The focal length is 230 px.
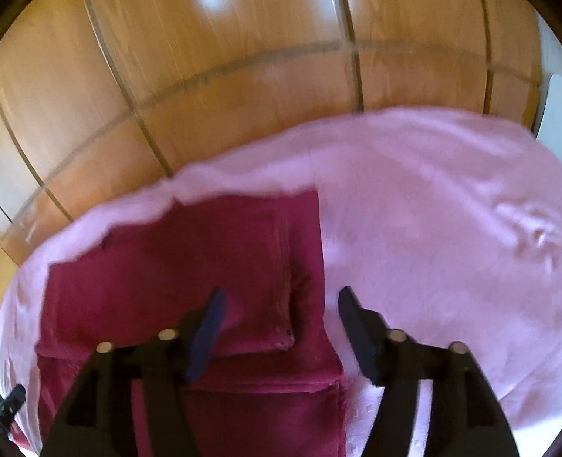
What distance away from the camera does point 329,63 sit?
0.27 meters

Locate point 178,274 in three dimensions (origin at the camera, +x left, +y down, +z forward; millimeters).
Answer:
(91, 40, 186)

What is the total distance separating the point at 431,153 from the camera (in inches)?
9.37

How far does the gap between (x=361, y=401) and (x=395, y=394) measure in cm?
10.1

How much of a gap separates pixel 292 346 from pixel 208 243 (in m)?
0.11

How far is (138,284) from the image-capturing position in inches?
7.51

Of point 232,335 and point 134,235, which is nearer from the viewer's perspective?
point 232,335

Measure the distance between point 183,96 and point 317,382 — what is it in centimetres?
38.8

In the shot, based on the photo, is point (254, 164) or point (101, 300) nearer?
point (101, 300)

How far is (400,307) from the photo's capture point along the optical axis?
15.0cm

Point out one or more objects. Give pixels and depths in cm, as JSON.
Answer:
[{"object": "garment", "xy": [191, 261], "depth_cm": 19.1}]

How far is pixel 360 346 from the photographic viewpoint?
0.08 meters

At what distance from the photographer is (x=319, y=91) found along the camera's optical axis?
31.0cm

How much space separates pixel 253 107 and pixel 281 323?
0.31 metres

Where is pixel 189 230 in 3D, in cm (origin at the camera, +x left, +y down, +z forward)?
(9.2, 0.2, 21.6)

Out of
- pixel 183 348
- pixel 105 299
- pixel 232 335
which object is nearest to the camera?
pixel 183 348

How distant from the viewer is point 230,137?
1.170 feet

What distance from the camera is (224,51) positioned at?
24.5cm
